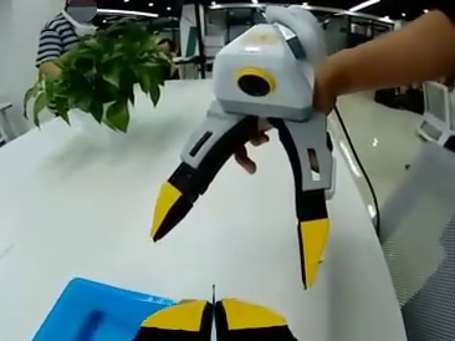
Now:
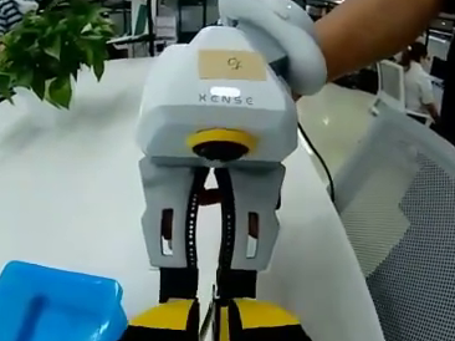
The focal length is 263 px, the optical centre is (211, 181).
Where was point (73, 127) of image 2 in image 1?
[130, 148]
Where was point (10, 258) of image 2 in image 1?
[73, 274]
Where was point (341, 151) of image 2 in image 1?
[388, 176]
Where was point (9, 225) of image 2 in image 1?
[68, 241]
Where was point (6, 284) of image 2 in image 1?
[70, 297]
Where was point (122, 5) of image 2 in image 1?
[170, 24]
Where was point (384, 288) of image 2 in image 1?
[418, 315]
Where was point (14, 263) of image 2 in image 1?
[78, 279]
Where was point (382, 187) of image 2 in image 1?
[423, 219]
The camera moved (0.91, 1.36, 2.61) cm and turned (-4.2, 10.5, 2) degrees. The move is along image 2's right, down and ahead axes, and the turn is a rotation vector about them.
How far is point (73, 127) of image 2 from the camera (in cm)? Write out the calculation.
Same point in image 1: (130, 148)
Lens distortion: too large to triangulate
Depth ~ 57.7 cm
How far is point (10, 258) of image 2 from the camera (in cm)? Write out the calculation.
Same point in image 1: (73, 274)
Lens distortion: too large to triangulate
Depth ~ 24.6 cm
